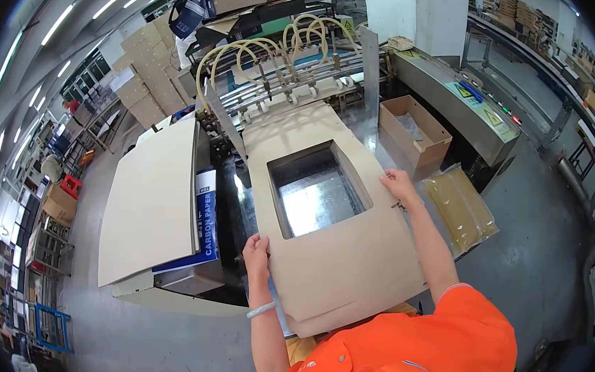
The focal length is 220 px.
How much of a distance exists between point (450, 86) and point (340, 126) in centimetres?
42.3

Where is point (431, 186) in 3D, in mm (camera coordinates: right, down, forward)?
(432, -4, 605)

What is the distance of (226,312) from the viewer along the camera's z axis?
98.1cm

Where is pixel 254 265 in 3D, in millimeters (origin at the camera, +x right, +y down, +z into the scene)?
(-94, 173, 447)

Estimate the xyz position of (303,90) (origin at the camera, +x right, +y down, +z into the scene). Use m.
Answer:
(0.025, -0.398, 0.841)

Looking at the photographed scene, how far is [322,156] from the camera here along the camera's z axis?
789 millimetres

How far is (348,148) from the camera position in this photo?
24.68 inches

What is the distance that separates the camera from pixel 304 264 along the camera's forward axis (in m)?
0.49

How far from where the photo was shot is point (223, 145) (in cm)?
96.6

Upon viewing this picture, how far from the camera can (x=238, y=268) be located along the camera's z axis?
0.62 meters

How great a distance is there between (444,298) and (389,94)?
0.85m

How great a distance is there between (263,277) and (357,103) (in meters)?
0.82

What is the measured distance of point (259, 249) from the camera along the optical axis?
47.9cm

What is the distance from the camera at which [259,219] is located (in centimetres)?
55.4

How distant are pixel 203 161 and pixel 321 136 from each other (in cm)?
41.0

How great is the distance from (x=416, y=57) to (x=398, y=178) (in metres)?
0.56

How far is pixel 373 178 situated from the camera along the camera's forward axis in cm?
53.8

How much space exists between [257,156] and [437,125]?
63.9cm
